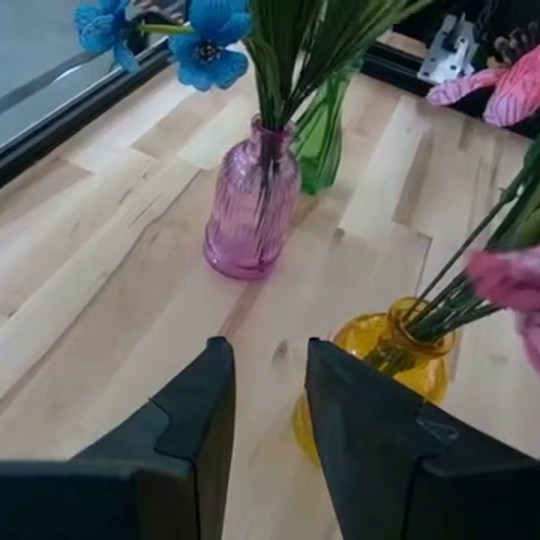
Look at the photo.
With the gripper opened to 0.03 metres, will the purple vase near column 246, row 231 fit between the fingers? No.
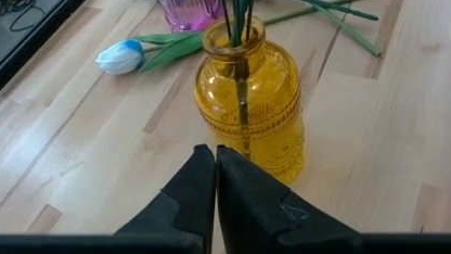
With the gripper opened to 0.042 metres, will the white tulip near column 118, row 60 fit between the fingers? Yes.
